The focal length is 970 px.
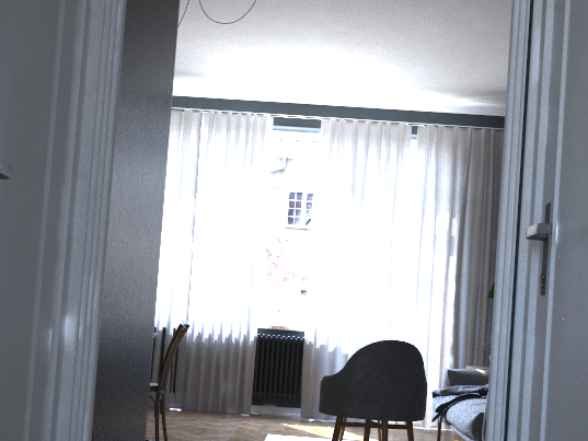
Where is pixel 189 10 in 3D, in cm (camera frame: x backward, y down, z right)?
(-690, -147, -73)

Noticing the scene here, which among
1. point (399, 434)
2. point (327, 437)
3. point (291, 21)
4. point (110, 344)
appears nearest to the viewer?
point (110, 344)

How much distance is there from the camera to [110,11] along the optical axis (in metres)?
2.44

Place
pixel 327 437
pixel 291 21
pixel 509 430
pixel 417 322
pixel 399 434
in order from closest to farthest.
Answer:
pixel 509 430 < pixel 291 21 < pixel 327 437 < pixel 399 434 < pixel 417 322

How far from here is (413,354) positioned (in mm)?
5430

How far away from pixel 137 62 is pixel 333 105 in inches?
251

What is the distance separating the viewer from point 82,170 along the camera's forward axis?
238 cm

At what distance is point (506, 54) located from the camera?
291 inches

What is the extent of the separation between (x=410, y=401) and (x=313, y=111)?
172 inches

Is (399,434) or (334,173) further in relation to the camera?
(334,173)

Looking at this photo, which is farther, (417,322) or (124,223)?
(417,322)

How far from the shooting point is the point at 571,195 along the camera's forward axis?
205cm

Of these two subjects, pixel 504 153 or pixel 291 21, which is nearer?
pixel 504 153

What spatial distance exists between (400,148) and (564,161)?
6870 millimetres

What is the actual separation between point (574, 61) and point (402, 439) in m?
5.96

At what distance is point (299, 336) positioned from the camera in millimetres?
9037

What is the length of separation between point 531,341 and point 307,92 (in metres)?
6.97

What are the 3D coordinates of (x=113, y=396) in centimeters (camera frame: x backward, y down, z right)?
(-290, 53, -54)

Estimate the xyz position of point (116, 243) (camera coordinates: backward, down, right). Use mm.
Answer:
(-2827, 68, -516)

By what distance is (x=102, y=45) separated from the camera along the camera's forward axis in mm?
2425

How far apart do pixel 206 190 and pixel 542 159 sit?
6.84 metres

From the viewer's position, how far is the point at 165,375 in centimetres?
629

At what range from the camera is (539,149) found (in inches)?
90.3
